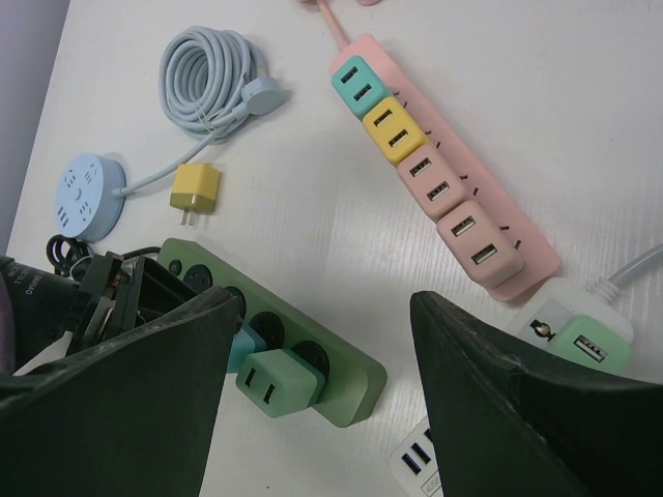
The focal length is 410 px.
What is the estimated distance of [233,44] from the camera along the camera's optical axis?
38.5 centimetres

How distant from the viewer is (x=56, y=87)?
2.088 feet

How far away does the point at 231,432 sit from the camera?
1.152ft

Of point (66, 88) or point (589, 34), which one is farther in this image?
point (66, 88)

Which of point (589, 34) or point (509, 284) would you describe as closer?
point (509, 284)

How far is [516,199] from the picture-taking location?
0.879 ft

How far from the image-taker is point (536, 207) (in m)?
0.26

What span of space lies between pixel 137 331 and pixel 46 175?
2.119 feet

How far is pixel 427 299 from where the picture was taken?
12.8 centimetres

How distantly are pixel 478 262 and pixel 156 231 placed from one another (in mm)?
361

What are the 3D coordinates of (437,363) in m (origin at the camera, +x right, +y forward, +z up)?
(0.031, 0.114, -0.033)

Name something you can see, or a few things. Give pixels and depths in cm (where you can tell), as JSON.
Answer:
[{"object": "pink power strip", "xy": [534, 263], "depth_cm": 23.0}, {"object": "loose yellow plug", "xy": [194, 189], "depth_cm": 39.2}, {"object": "coiled blue cable", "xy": [202, 67]}, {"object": "round blue socket", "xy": [88, 192], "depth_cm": 48.4}]

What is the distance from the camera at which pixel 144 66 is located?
52.0 centimetres

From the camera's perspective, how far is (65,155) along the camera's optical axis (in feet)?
1.91

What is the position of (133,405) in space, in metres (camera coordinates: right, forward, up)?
(-0.035, 0.072, -0.029)

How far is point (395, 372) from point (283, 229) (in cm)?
15.4

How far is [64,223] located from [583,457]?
1.896ft

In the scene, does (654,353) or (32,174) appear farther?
(32,174)
